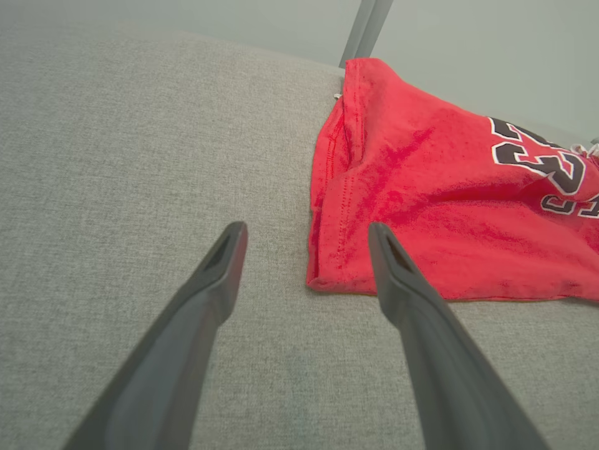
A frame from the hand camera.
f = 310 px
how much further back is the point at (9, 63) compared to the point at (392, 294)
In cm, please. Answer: about 14.0 cm
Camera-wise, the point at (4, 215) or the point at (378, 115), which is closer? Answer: the point at (4, 215)
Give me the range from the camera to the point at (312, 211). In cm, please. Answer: about 20.9 cm
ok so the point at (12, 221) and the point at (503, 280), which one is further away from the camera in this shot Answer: the point at (503, 280)
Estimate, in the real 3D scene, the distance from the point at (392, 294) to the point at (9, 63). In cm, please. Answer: about 32.9 cm
